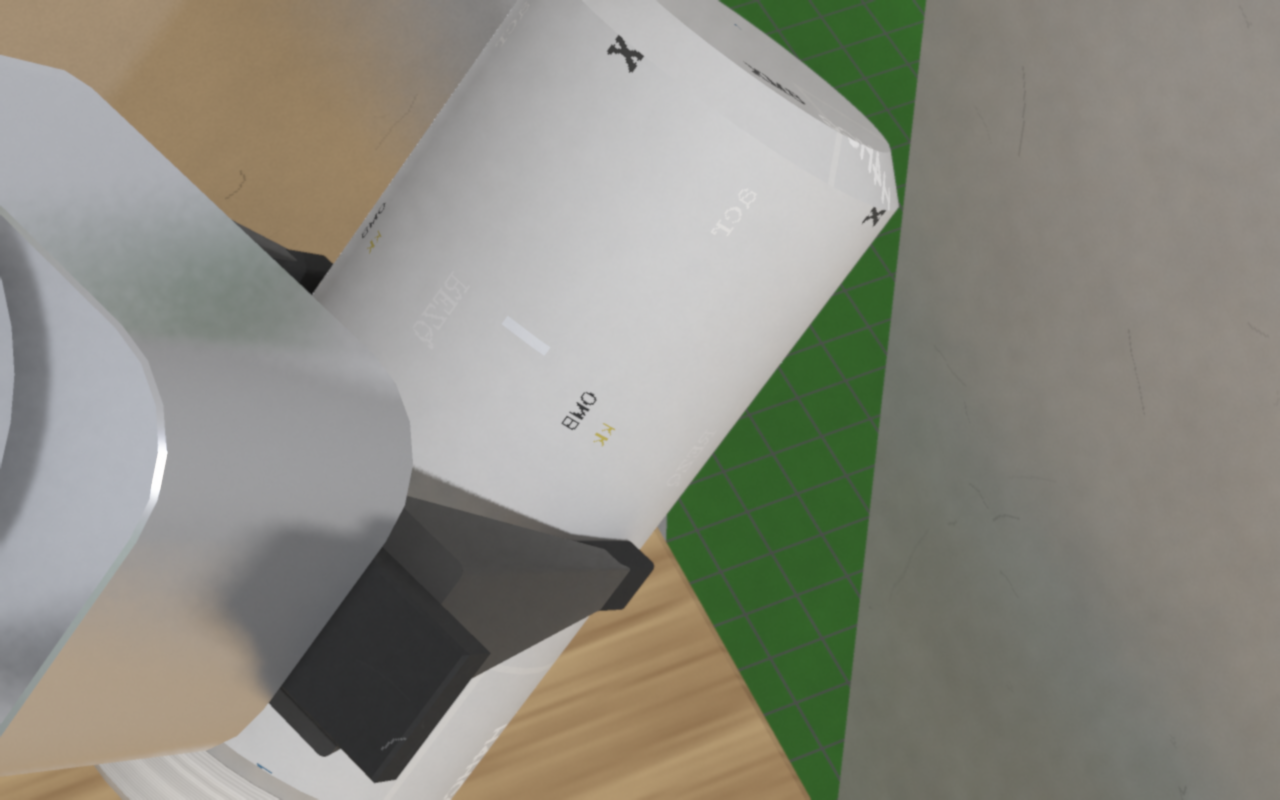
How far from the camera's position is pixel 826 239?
15.38 inches

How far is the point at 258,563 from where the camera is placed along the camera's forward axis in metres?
0.300

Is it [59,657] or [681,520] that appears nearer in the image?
[59,657]

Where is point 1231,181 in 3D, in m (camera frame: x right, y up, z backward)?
(0.128, 0.047, -0.598)

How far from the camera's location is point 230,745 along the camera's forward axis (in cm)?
40.5

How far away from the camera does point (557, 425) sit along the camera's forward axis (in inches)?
15.35

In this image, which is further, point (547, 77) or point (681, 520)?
point (681, 520)

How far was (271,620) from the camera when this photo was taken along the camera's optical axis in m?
0.312

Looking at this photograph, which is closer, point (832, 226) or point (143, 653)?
point (143, 653)

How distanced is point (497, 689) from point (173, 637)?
121 mm

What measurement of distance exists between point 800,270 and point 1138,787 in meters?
0.403

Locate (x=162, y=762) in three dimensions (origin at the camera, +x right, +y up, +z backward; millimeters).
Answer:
(-71, -54, -410)

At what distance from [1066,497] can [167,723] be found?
0.460 metres

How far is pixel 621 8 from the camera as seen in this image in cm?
38.3

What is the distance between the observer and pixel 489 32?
0.630 m

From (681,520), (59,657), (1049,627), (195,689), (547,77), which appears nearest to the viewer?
(59,657)

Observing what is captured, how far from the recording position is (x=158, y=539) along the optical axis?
0.280m

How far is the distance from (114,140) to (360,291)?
2.98 inches

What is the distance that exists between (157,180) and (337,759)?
0.113 metres

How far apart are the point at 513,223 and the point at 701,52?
0.116ft

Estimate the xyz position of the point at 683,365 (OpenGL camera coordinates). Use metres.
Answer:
(0.006, 0.005, -0.391)

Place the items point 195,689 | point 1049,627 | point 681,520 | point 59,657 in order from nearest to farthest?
point 59,657 → point 195,689 → point 1049,627 → point 681,520

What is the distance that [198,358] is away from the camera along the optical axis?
28.6 cm
